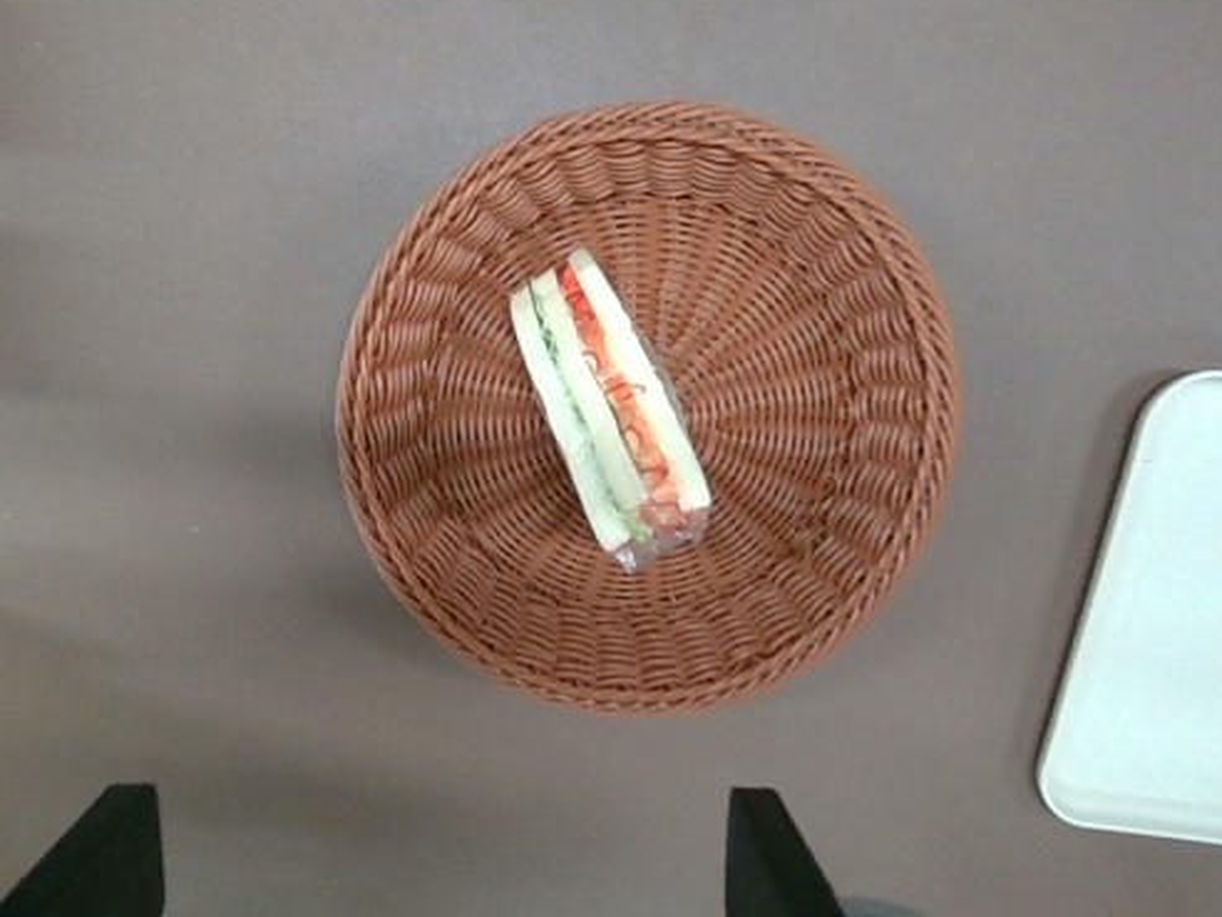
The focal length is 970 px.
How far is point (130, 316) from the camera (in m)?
0.502
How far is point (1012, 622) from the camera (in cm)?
53.6
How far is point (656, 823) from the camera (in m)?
0.568
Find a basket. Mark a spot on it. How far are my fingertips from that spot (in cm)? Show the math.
Where the fingertips would meet: at (451, 801), depth ≈ 16.3 cm
Basket: at (813, 383), depth ≈ 49.0 cm
Ahead = object depth − fingertip depth = 49.0 − 16.3 = 32.7 cm
Right of the fingertips ≈ 16.0 cm
Down from the fingertips ≈ -10.8 cm
Total distance = √(ahead² + right² + down²) = √(32.7² + 16.0² + (-10.8)²) = 38.0 cm
